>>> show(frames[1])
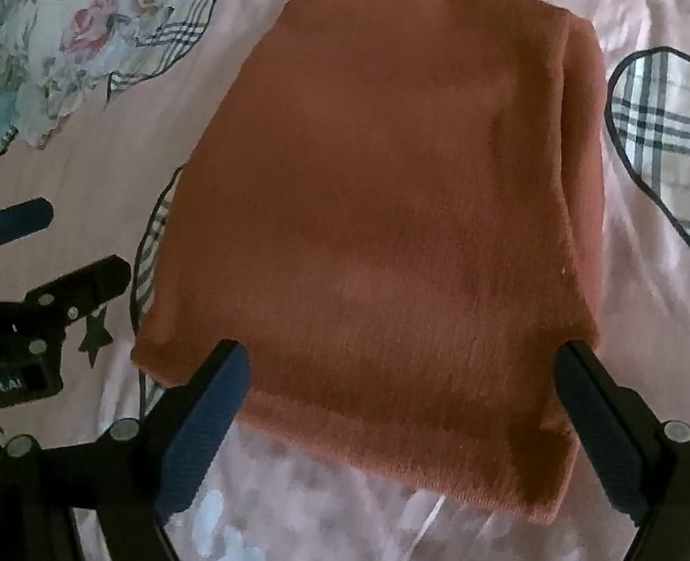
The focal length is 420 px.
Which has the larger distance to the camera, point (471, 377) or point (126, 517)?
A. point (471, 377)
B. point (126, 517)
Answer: A
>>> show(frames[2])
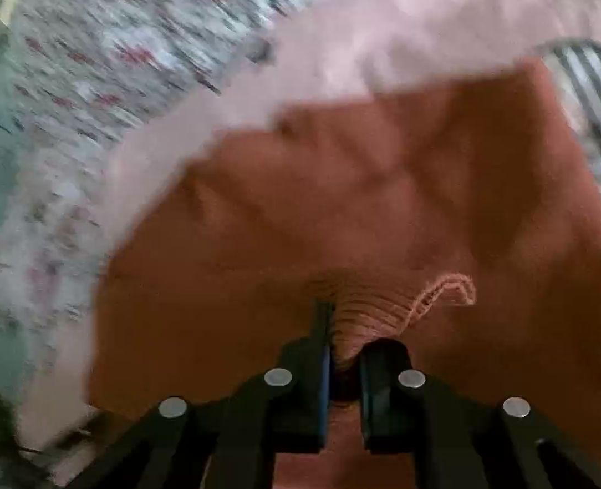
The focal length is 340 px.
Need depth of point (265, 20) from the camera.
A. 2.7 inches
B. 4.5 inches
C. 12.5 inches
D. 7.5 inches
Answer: C
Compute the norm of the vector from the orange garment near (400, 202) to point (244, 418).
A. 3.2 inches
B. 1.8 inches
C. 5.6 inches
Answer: C
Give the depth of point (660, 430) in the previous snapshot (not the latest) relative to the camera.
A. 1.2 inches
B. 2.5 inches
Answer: B
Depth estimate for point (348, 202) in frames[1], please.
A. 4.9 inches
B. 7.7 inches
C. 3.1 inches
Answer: B
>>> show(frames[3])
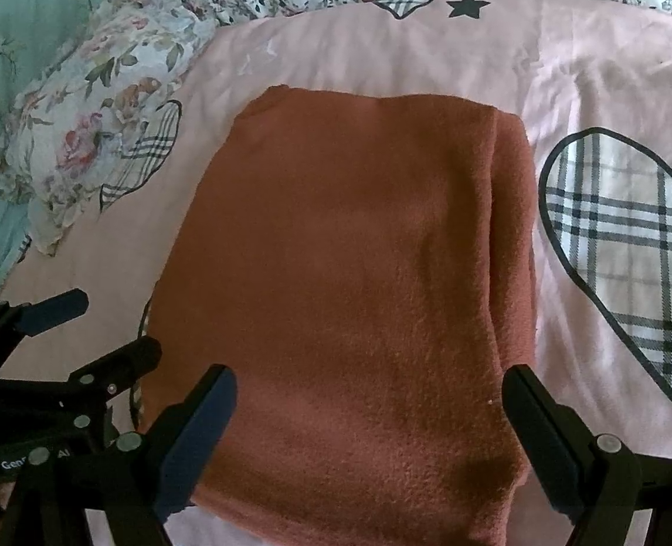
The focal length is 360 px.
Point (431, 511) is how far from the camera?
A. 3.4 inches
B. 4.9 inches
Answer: B
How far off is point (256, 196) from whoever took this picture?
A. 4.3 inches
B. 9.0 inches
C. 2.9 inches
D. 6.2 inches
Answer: B
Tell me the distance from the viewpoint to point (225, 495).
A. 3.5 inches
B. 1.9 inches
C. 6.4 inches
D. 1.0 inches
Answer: C
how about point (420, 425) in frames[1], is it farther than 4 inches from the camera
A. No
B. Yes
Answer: B
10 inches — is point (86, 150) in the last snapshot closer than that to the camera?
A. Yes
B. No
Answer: B
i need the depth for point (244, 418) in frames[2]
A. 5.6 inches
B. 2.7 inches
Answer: B
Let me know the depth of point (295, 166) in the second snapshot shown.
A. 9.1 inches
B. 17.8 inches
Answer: A
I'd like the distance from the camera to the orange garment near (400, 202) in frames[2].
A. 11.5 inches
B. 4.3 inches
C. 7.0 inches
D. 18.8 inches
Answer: C
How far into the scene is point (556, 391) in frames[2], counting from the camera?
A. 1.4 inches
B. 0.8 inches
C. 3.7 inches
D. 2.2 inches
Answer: C
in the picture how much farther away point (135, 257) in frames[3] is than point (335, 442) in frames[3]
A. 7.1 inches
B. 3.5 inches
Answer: A
